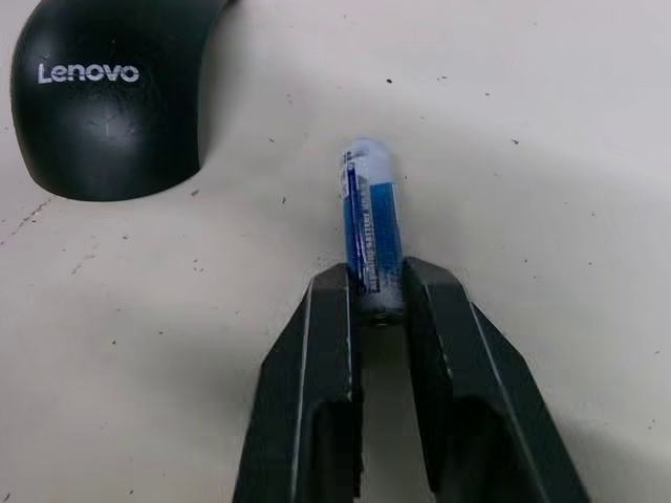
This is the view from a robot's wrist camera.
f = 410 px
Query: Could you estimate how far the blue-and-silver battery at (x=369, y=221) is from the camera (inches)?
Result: Approx. 3.9 inches
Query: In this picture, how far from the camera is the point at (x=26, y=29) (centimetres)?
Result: Approx. 11.0 centimetres
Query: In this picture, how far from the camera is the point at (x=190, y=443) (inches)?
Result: Approx. 3.3 inches
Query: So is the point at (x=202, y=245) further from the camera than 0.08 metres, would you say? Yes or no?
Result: Yes
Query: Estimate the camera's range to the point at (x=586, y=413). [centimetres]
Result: Approx. 8.8 centimetres
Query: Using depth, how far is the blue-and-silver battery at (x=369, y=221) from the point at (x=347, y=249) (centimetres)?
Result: Approx. 0.9 centimetres
